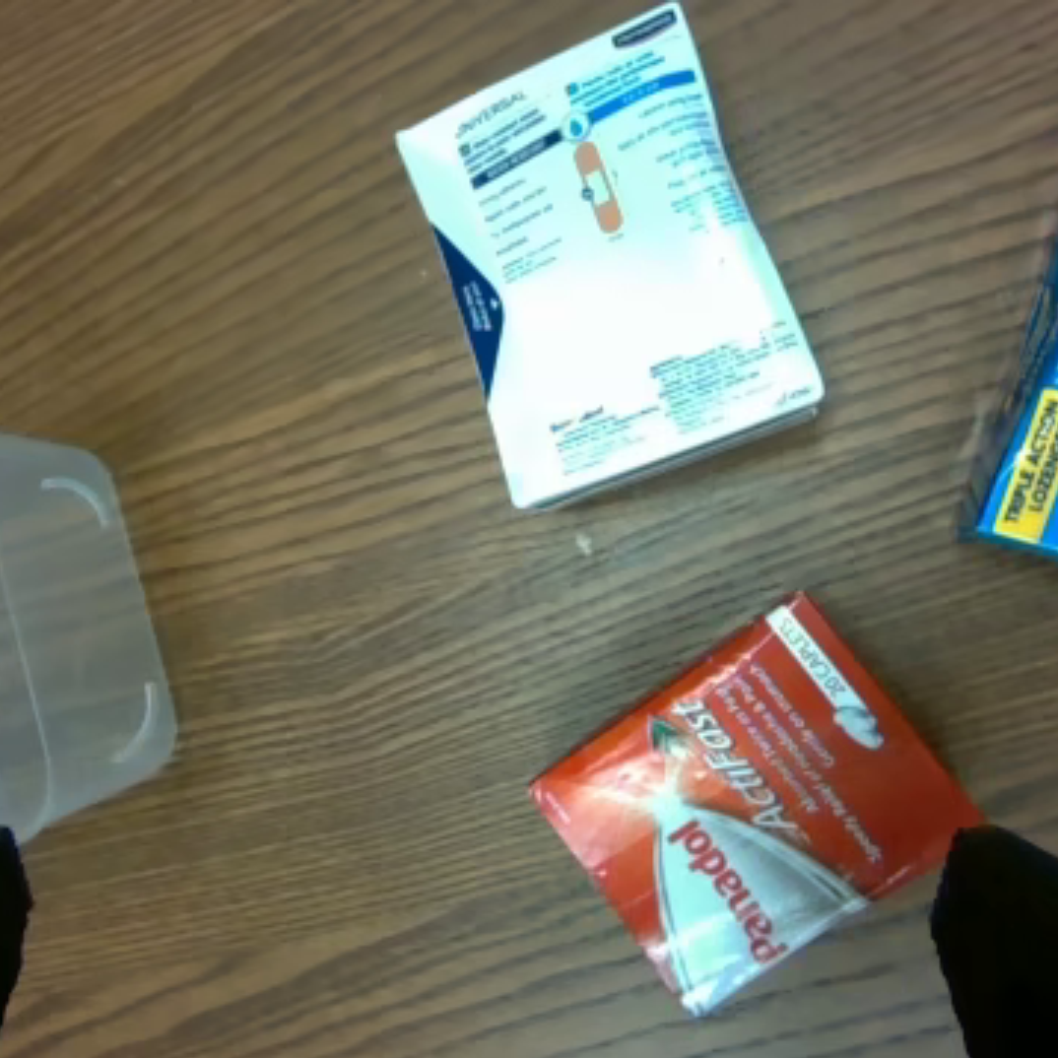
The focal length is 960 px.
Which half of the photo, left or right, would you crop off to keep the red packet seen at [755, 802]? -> left
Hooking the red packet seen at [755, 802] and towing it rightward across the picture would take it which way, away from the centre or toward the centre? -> away from the centre
